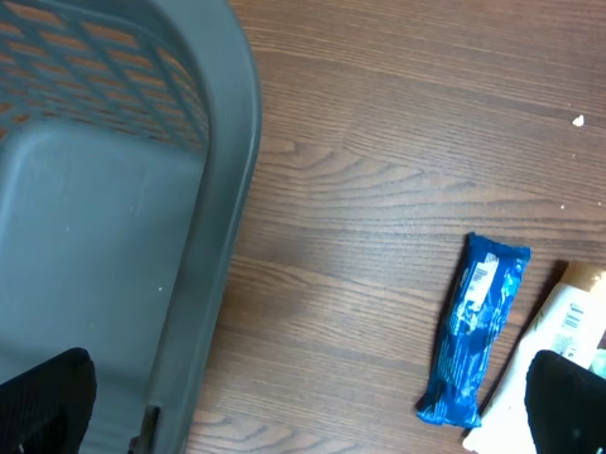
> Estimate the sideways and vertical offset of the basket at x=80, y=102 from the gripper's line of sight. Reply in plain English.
Slide 0.182 meters to the left and 0.018 meters up.
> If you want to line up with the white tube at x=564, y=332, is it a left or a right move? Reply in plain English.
Pretty sure it's right.
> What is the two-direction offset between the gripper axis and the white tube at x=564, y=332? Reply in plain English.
The in-plane displacement from the gripper axis to the white tube at x=564, y=332 amounts to 0.239 meters to the right and 0.178 meters down.
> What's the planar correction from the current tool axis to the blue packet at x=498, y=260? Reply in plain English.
In the gripper's own frame, pointing the fingers straight at the blue packet at x=498, y=260 calls for a shift of 0.182 meters to the right and 0.125 meters down.
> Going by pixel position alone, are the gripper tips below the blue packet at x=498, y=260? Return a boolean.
True.
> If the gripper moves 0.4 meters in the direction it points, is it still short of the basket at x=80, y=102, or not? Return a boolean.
False
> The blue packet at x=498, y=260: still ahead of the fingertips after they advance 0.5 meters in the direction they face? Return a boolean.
False
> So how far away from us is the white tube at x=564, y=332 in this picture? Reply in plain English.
Maybe 0.373 meters.
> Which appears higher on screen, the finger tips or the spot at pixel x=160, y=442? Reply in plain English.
The finger tips are higher in the camera image.
